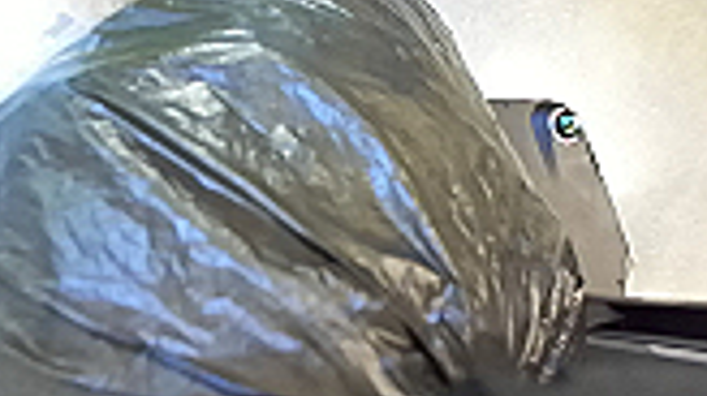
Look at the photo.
Operator: farther from camera: the point at (416, 264) than the point at (541, 157)?
A) No
B) Yes
Robot: A
Operator: does the point at (519, 109) sit closer to the lens than the point at (416, 204) does
A) No
B) Yes
Robot: A
Operator: How far away from the viewer does the point at (592, 161) sit?
A) 0.349 metres
B) 0.980 metres
C) 0.585 metres
Robot: C
Operator: Report the point-to-point distance between the point at (416, 204) and the point at (519, 109).
A) 0.501 metres
B) 0.119 metres
C) 0.058 metres
D) 0.244 metres
Robot: A
